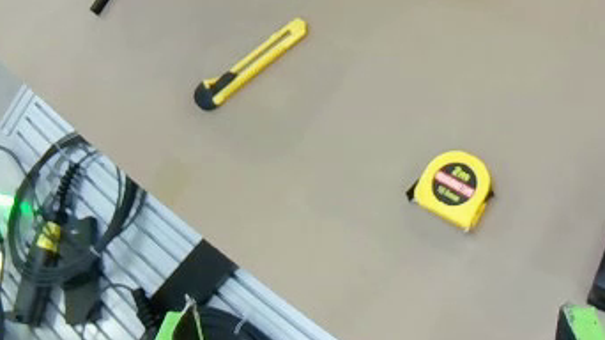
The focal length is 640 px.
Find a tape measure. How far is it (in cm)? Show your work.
Pixel: (455, 186)
Edges: (425, 168), (485, 202)
Apparent span = √((485 − 425)² + (202 − 168)²) = 69 px
Real span ≈ 6.0 cm
Distance = focal length × real span ÷ apparent span = 640 × 6.0 ÷ 69 = 55.7 cm
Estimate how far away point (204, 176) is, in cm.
65.0
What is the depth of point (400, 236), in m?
0.559
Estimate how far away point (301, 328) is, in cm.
70.6
